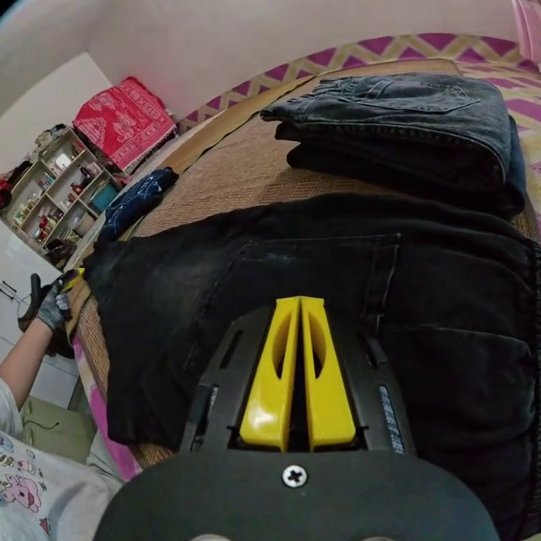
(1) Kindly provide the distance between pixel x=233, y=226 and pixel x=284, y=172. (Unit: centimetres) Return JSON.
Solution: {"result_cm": 16}
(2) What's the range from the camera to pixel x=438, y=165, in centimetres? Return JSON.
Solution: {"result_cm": 19}
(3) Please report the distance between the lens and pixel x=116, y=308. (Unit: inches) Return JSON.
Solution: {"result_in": 18}
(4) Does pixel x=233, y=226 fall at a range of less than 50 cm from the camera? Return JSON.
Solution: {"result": true}
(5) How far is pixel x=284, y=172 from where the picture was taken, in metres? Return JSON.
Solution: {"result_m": 0.45}
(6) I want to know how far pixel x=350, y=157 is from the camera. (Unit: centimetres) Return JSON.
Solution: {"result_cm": 32}
